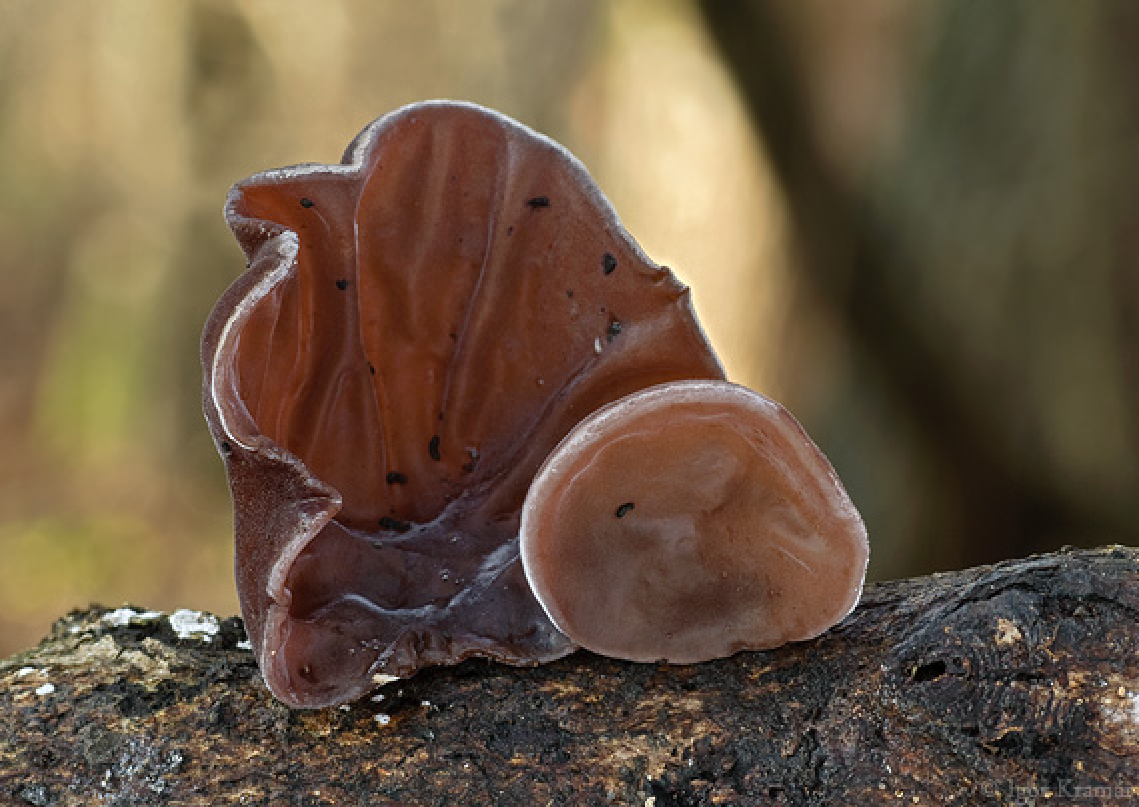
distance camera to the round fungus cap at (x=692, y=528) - 149 mm
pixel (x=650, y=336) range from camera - 166 mm
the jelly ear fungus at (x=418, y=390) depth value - 169 mm
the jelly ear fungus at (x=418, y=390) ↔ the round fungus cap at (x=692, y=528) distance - 35 mm
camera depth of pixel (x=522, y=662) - 151 mm
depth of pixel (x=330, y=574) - 155 mm
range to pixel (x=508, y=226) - 167 mm
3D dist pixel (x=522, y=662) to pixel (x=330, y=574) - 20 mm
